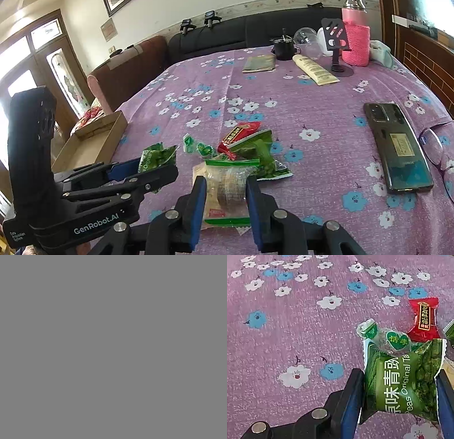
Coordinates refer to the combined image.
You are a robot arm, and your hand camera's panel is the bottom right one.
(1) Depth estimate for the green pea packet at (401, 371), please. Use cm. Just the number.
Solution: 10.1
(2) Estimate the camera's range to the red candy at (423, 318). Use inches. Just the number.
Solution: 7.4
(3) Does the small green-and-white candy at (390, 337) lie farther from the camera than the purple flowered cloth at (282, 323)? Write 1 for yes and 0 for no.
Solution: 0
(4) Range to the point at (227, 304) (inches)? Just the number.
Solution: 9.3
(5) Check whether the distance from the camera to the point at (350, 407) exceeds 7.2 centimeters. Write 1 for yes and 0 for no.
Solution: 1
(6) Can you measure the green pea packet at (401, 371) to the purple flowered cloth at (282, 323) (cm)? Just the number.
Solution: 15.1
